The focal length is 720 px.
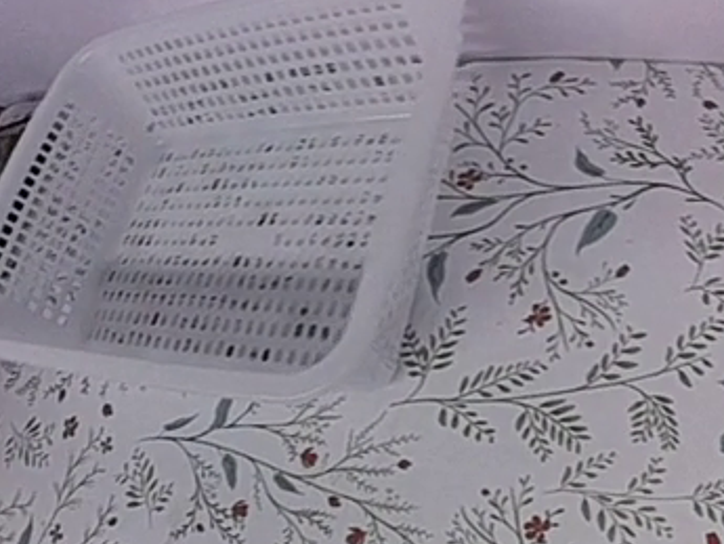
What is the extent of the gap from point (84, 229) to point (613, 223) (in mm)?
393

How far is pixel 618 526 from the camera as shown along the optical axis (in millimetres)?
304

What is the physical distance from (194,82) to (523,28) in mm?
250

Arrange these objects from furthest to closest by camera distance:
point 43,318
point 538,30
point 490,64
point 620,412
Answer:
point 43,318
point 490,64
point 538,30
point 620,412

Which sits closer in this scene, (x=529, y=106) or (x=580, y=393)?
(x=580, y=393)

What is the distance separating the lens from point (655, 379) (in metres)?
0.33

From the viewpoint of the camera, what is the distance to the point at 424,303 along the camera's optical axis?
0.41 m

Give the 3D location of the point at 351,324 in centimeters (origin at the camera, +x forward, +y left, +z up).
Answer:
(29.7, 0.4, -2.2)

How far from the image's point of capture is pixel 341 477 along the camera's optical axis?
0.38 metres

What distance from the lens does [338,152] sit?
0.49 m

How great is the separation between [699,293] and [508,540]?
15.9 centimetres

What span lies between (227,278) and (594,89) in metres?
0.27

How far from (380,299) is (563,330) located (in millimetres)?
119

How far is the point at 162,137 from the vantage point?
22.91 inches

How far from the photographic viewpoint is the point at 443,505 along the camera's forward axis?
347mm

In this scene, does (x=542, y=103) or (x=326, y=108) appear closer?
(x=542, y=103)

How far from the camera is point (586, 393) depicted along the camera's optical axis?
13.48 inches

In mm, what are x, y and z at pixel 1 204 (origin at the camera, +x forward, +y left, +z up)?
(485, 268, 51)

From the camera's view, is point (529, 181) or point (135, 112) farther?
point (135, 112)

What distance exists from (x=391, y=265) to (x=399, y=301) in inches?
1.71

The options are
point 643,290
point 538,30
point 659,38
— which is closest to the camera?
point 643,290

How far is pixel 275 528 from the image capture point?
38.2 cm

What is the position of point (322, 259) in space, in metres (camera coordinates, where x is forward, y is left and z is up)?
(0.454, 0.025, 0.008)
